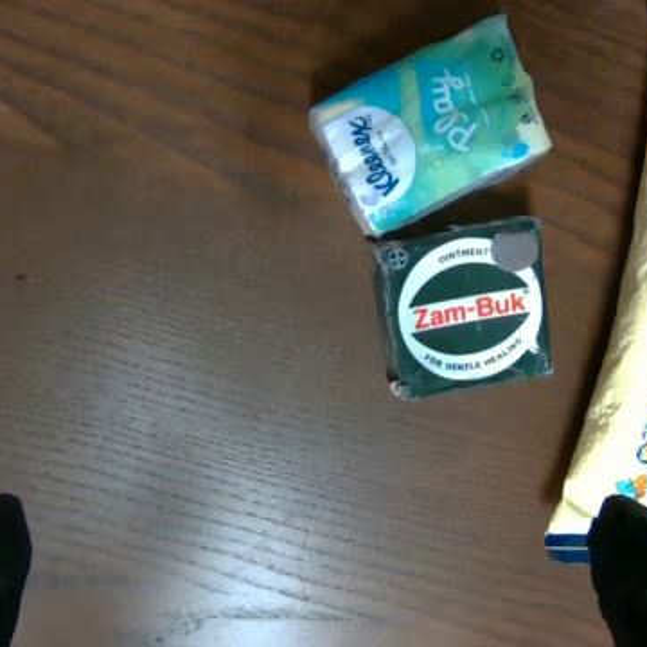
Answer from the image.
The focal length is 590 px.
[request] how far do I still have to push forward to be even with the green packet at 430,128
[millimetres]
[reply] The green packet at 430,128: 142 millimetres.
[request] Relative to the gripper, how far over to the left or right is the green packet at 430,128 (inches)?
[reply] For the green packet at 430,128: 1.7 inches right.
